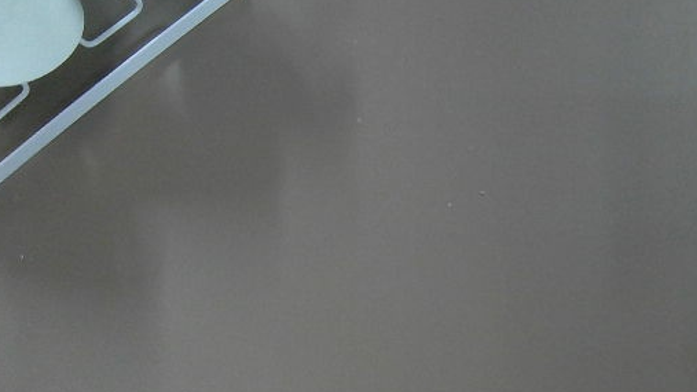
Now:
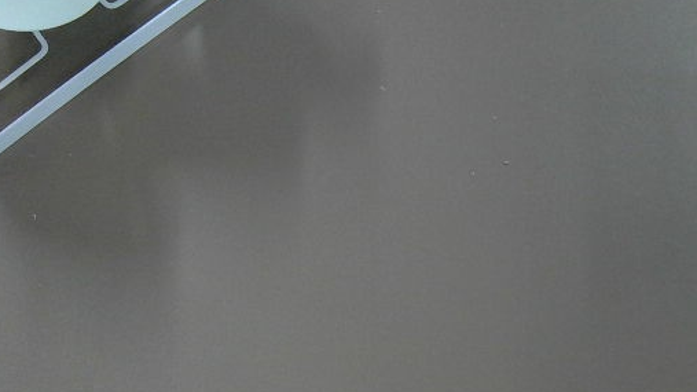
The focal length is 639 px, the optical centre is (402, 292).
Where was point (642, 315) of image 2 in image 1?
[617, 342]
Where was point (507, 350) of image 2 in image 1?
[484, 379]
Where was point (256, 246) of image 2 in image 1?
[237, 281]
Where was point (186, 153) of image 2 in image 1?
[166, 190]
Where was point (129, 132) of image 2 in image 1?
[111, 171]
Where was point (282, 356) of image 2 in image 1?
[264, 389]
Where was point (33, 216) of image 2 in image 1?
[20, 256]
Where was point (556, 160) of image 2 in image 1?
[531, 189]
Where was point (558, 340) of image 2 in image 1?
[534, 368]
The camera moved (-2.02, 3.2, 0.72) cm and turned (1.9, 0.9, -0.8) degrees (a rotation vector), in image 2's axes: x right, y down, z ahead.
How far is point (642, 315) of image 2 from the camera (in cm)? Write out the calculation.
Same point in image 1: (617, 342)
Lens distortion: small
Without the rotation = (617, 342) rotated by (-1.9, -0.9, 0.8) degrees = (606, 366)
Shift in y = 366 - 315 = 51 px
Pixels from centre = 366 - 292 = 74 px
Depth = (focal length · move down - pixels from centre · move ahead) / shift = (639 · 3.2 - 74 · 0.72) / 51 = (2044.8 - 53.28) / 51 = 1991.52 / 51 = 39.0 cm
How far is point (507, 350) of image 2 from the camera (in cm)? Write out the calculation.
Same point in image 1: (484, 379)
Lens distortion: small
Without the rotation = (484, 379) rotated by (-1.9, -0.9, 0.8) degrees = (473, 402)
Shift in y = 402 - 350 = 52 px
Pixels from centre = 402 - 292 = 110 px
Depth = (focal length · move down - pixels from centre · move ahead) / shift = (639 · 3.2 - 110 · 0.72) / 52 = (2044.8 - 79.2) / 52 = 1965.6 / 52 = 37.8 cm
